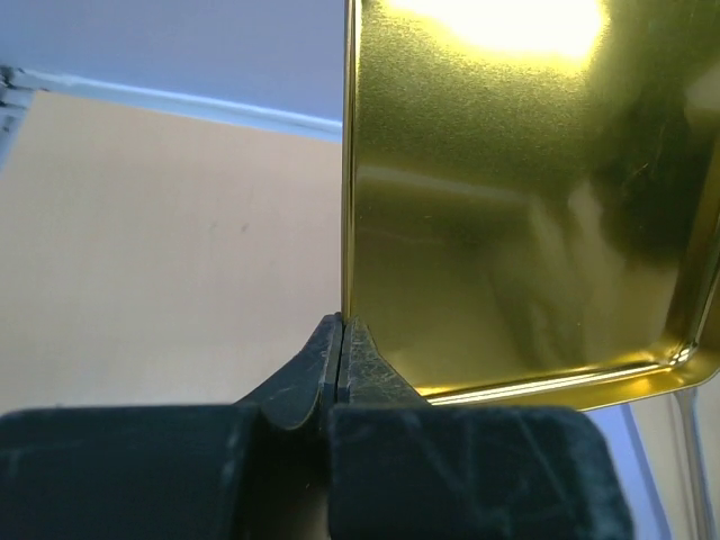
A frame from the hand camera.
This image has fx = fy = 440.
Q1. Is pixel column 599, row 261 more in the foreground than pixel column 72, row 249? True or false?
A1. true

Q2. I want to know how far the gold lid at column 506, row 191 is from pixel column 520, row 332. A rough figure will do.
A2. 2in

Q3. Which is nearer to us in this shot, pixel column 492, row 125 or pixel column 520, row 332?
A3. pixel column 492, row 125

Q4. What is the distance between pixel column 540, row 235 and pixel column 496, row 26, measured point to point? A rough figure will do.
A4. 3in

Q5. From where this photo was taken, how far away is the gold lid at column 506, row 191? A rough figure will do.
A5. 6in

